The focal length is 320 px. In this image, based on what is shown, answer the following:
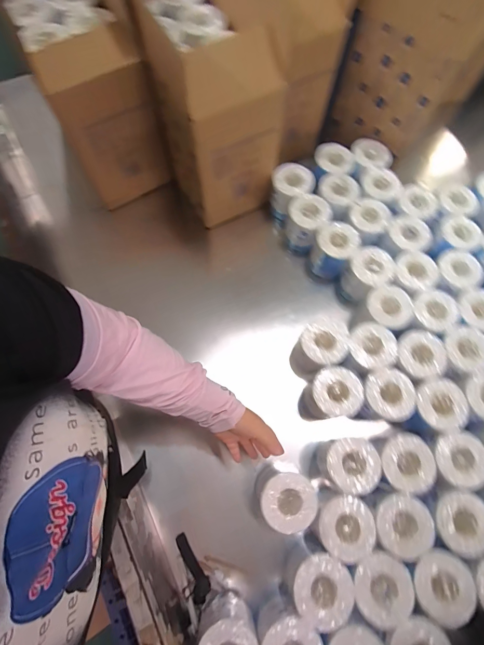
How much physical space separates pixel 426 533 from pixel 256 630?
1.099ft

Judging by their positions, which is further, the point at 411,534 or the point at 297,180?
the point at 297,180

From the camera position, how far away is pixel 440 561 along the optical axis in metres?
0.550

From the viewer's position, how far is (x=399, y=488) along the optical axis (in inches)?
22.59

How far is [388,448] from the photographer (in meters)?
0.601

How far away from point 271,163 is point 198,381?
1.957 feet

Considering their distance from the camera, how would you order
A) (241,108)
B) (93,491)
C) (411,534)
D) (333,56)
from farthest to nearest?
(333,56), (241,108), (411,534), (93,491)

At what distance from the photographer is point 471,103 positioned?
3.516ft

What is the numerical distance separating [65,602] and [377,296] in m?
0.690

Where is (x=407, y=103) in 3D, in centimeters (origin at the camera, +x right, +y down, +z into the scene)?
(40.0, -53.0, 77.6)

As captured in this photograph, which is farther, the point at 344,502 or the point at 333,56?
the point at 333,56

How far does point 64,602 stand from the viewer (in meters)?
0.233

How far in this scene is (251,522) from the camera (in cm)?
66.9

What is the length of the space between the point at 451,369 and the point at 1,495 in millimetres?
729

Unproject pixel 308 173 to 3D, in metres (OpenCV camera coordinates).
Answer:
(0.168, -0.380, 0.817)

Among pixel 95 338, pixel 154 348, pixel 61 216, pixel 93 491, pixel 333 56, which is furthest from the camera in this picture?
pixel 61 216

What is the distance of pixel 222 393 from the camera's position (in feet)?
1.588

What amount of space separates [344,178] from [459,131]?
27.38 inches

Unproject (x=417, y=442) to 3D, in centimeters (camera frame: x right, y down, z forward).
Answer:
(33.2, 22.8, 60.8)

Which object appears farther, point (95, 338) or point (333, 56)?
point (333, 56)

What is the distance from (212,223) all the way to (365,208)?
39.9cm

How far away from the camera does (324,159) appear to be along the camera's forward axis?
832 mm

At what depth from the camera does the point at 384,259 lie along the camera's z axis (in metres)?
0.737
